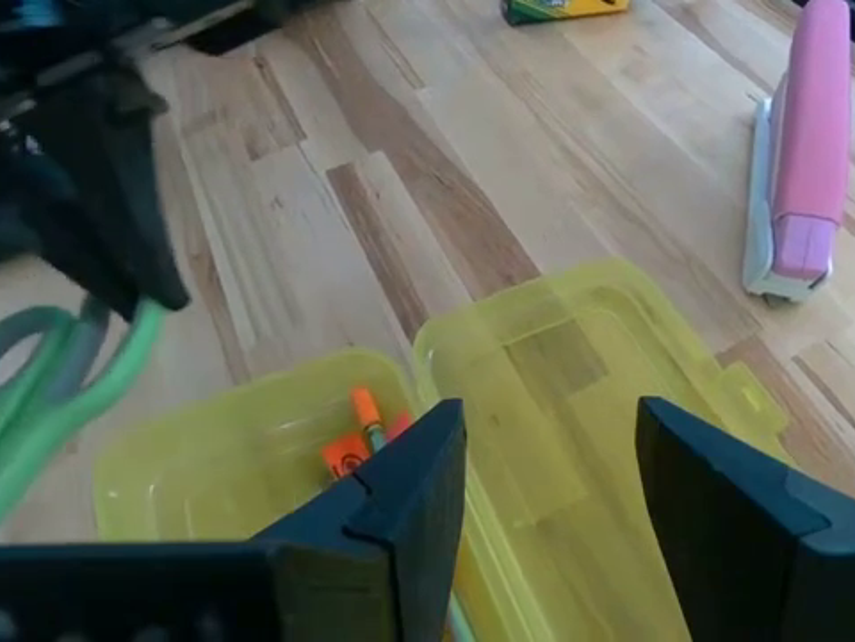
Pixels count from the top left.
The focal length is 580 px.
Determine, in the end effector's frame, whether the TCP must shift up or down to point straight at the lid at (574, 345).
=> Go down.
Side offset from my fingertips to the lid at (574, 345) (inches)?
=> Best guess: 1.1 inches to the right.
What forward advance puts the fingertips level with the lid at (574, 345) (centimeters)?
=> Something like 20.2 centimeters.
